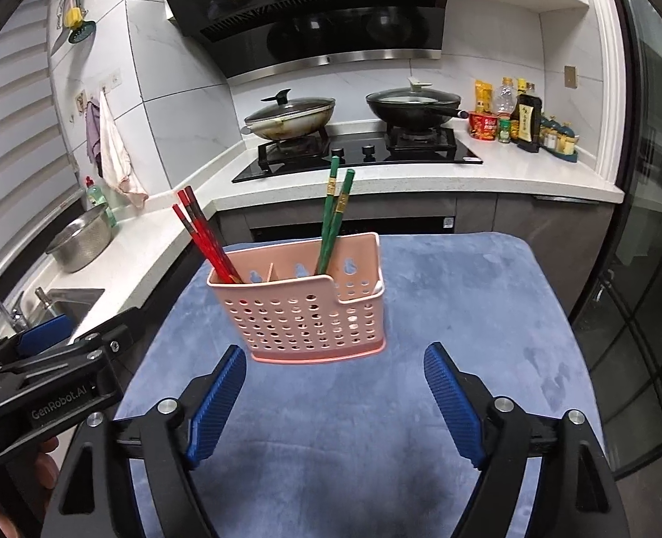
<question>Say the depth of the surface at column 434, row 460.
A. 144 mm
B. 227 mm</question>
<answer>B.</answer>
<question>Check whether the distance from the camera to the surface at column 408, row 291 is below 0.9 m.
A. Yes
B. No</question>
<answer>A.</answer>
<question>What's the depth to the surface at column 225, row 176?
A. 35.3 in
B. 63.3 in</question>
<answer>A.</answer>
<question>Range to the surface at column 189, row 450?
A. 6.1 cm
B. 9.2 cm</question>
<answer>A.</answer>
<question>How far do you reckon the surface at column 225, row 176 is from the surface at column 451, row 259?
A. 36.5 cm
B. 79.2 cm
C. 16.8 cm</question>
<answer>B.</answer>
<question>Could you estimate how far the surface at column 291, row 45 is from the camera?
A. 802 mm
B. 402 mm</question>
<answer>A.</answer>
